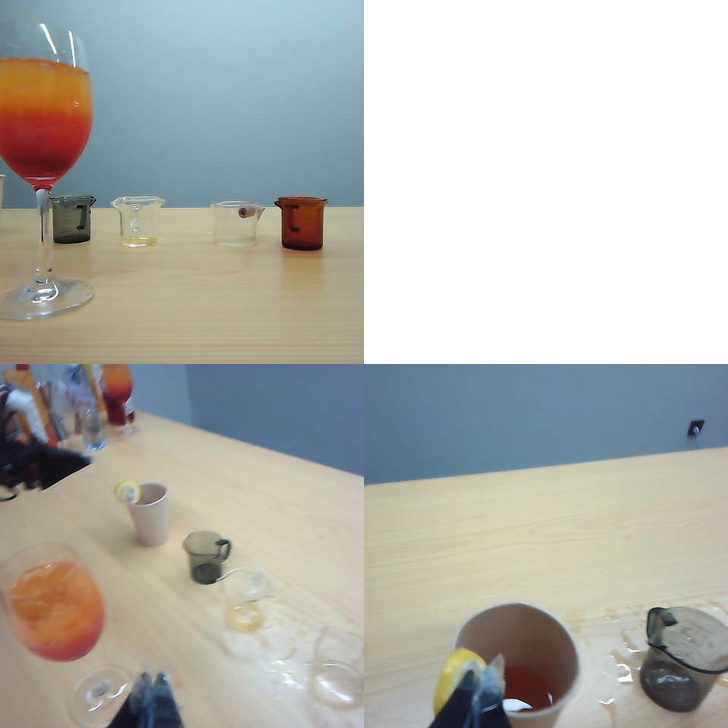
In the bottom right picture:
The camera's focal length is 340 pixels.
the paper cup @ 515,663 lateral offset from the fingertips: Right 0.011 m
jaw tips to the paper cup @ 515,663 forward along the tool axis: 0.113 m
